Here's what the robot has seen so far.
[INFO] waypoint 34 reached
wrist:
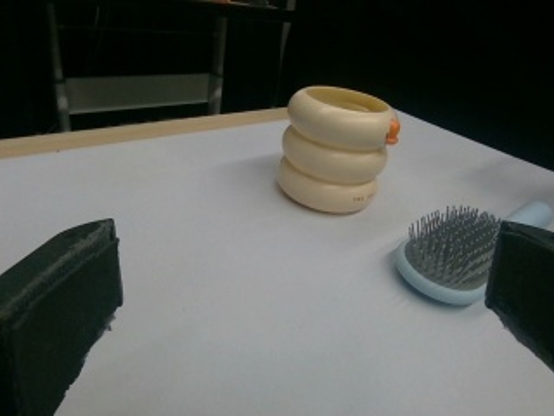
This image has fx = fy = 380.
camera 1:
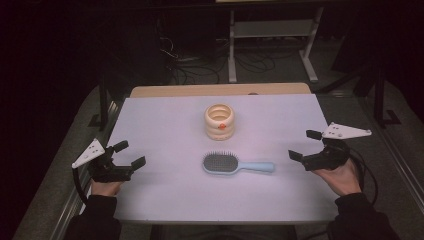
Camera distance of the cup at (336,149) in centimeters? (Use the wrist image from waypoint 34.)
The depth of the cup at (336,149) is 32.5 centimetres.
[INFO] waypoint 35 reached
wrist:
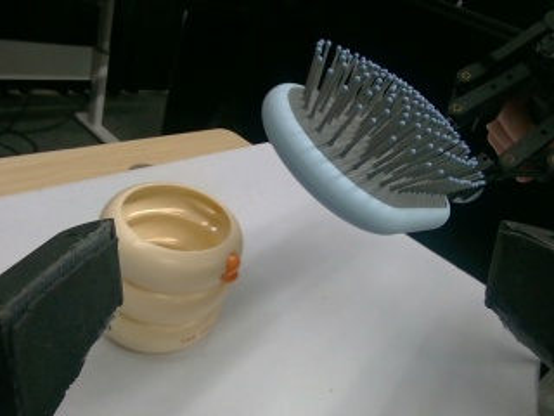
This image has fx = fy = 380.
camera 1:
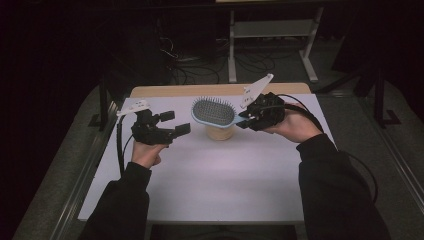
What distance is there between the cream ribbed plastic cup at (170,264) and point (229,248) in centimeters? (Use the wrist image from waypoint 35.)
The vector from the cream ribbed plastic cup at (170,264) to point (229,248) has a length of 4.3 centimetres.
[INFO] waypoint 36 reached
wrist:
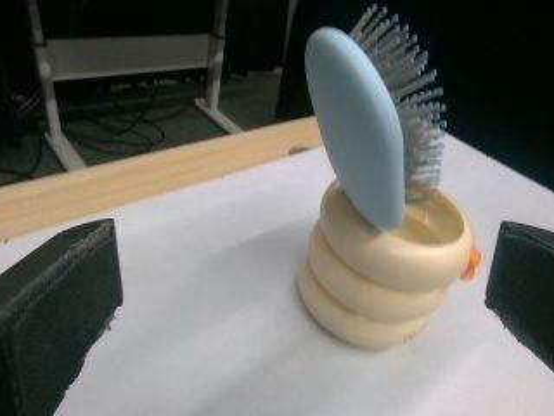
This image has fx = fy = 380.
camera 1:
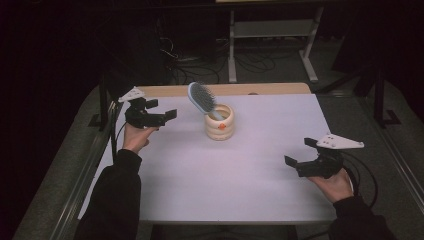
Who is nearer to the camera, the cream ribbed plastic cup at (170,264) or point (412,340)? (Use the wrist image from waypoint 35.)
In the depth comparison of the cream ribbed plastic cup at (170,264) and point (412,340), the closer one is the cream ribbed plastic cup at (170,264).
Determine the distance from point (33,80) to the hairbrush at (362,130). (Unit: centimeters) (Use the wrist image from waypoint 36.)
The actual distance between point (33,80) and the hairbrush at (362,130) is close to 163.8 centimetres.
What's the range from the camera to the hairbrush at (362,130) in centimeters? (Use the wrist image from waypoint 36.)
The hairbrush at (362,130) sits 15.6 centimetres from the camera.
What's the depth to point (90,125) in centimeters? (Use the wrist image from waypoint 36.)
The depth of point (90,125) is 160.4 centimetres.
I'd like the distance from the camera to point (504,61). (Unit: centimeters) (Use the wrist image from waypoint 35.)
The z-distance from the camera to point (504,61) is 22.0 centimetres.
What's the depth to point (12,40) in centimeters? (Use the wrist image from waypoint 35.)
Along the camera's viewing axis, point (12,40) is 137.1 centimetres out.
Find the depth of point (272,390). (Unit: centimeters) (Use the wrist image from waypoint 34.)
Measured from the camera, point (272,390) is 19.8 centimetres away.
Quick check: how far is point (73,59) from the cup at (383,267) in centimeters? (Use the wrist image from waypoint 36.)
The real-world distance between point (73,59) and the cup at (383,267) is approximately 154.1 centimetres.
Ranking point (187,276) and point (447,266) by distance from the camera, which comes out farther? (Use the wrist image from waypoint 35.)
From the camera's viewpoint, the farther of point (187,276) and point (447,266) is point (447,266).
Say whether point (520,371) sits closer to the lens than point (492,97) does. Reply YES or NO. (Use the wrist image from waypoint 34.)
YES
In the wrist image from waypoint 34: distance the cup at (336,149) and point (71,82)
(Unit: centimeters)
The distance separating the cup at (336,149) and point (71,82) is roughly 152.0 centimetres.
